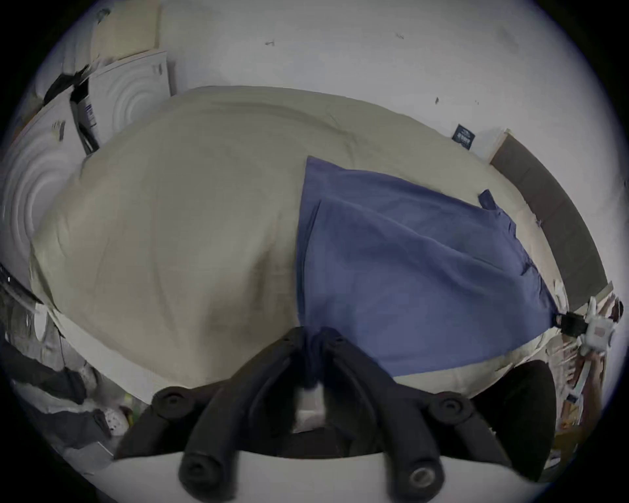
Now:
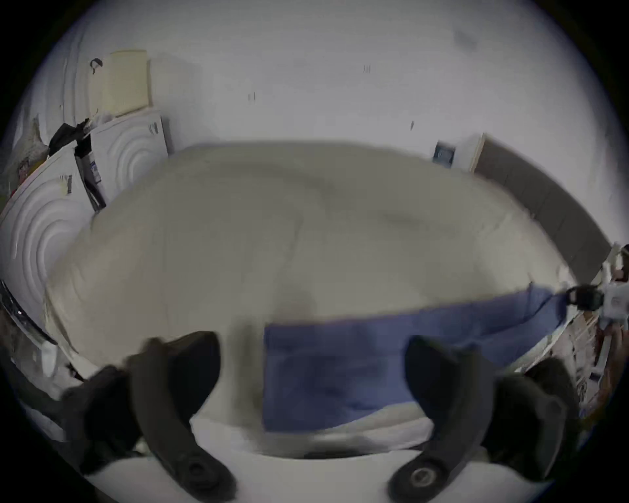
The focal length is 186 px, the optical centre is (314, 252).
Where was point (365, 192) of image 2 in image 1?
[384, 150]
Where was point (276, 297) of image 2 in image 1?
[281, 244]
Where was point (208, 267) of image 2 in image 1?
[202, 205]
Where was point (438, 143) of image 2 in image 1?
[458, 127]
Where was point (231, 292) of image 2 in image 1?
[226, 235]
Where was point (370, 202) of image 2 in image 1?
[389, 161]
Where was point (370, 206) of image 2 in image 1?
[389, 165]
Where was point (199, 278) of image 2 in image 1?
[190, 216]
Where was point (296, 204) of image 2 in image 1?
[310, 148]
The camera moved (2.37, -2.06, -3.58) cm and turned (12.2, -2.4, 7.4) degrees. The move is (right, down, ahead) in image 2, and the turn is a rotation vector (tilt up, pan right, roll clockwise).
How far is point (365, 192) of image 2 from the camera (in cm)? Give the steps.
Same point in image 1: (384, 150)
Lens distortion: too large to triangulate
Depth by eye: about 44.6 cm
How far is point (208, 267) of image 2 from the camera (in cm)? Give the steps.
Same point in image 1: (202, 205)
Lens distortion: too large to triangulate
Depth by eye: about 25.6 cm
